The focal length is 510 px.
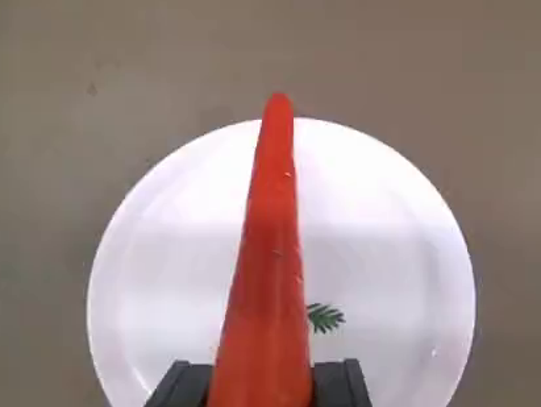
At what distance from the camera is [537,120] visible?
0.864 ft

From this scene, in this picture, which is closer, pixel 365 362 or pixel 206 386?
pixel 206 386

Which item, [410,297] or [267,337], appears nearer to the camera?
[267,337]

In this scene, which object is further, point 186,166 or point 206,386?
point 186,166

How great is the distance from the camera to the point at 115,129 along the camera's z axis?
25.3cm

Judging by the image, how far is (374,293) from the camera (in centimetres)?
25.7

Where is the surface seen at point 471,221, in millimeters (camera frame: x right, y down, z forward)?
(106, 10, 262)

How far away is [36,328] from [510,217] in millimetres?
248

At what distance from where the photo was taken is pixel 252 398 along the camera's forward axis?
0.113 m

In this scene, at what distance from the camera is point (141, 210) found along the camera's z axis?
239mm

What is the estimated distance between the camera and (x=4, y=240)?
0.823 feet

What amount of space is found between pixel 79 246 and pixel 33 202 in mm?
30

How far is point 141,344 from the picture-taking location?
246 millimetres

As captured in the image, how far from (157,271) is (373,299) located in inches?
4.27

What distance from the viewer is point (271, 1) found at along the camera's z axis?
0.839ft

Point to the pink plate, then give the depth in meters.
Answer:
(400, 258), 0.256 meters

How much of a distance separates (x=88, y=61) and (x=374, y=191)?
0.152 m

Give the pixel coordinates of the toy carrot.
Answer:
(263, 299)

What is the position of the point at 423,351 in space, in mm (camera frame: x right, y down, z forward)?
(79, 76, 256)
